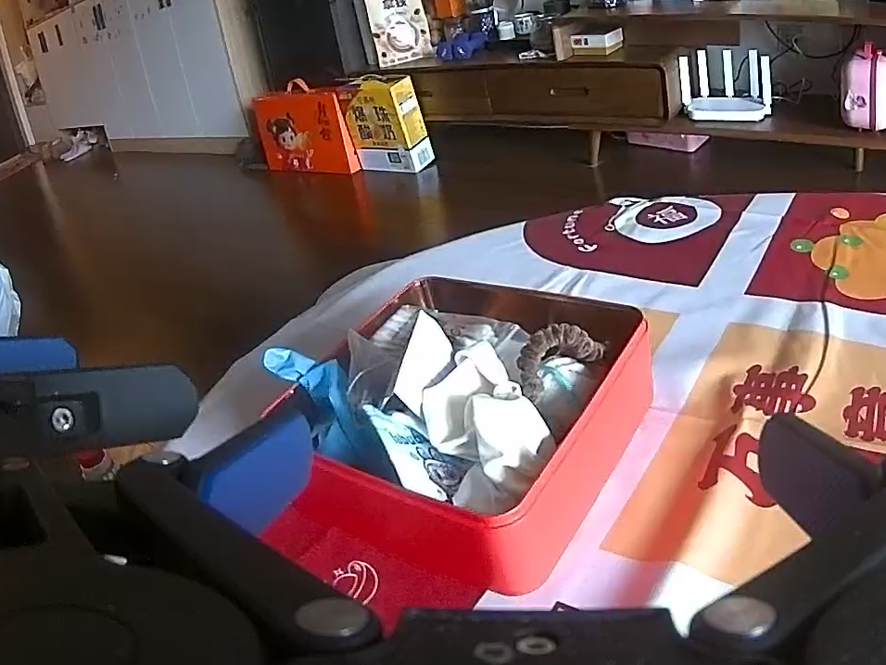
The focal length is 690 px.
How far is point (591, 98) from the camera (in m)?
1.982
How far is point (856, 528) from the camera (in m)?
0.070
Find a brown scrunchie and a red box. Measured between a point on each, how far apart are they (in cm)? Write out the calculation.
Brown scrunchie: pixel (561, 338), depth ≈ 39.0 cm
Red box: pixel (509, 551), depth ≈ 30.6 cm
Gap in the image plane ≈ 9.7 cm
Depth gap = 39.0 − 30.6 = 8.4 cm
Distance = √(gap in the image plane² + depth gap²) = √(9.7² + 8.4²) = 12.8 cm
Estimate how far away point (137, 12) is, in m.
2.928
